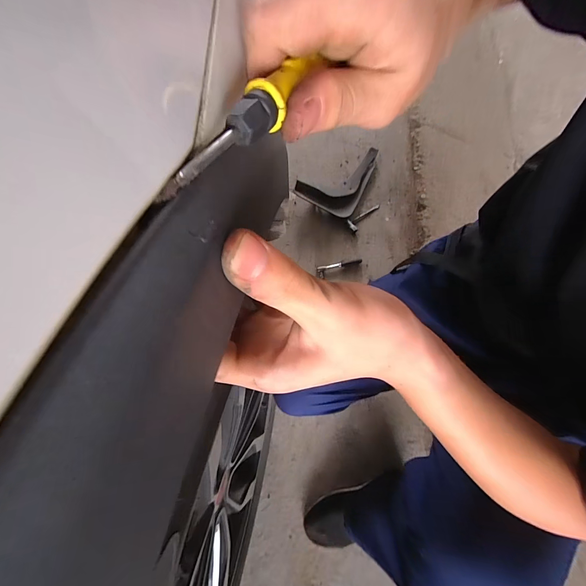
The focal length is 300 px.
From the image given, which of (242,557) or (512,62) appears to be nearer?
(242,557)

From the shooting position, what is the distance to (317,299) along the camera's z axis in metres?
0.134

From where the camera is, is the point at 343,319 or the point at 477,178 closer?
the point at 343,319

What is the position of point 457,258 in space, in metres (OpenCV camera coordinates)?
(0.272, -0.056, 0.499)

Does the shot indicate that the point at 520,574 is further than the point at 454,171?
No

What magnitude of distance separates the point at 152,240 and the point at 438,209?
3.537 feet

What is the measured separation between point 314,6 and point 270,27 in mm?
17

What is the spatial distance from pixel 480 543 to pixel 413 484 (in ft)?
0.263

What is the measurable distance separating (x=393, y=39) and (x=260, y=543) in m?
0.905

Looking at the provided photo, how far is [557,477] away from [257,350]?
251 millimetres

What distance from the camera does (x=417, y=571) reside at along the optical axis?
29.6 cm

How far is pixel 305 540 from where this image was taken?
0.709 m

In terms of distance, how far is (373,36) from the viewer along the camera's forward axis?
0.388 ft

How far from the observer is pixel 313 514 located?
68.6cm

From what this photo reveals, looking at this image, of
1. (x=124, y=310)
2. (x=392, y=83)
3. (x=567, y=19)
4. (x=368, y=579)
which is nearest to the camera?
(x=124, y=310)

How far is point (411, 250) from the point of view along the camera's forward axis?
37.58 inches

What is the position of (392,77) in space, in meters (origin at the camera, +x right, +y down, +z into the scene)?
(0.045, -0.098, 0.137)

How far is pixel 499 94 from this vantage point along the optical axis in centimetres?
145.5

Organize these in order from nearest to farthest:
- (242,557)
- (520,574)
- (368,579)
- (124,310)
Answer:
(124,310), (520,574), (242,557), (368,579)

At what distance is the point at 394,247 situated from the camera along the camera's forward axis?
3.166 ft

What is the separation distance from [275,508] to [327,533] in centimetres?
13.1

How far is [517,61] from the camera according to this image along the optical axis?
136.9 cm

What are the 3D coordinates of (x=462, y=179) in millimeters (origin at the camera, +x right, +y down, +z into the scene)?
(603, -402, 1069)
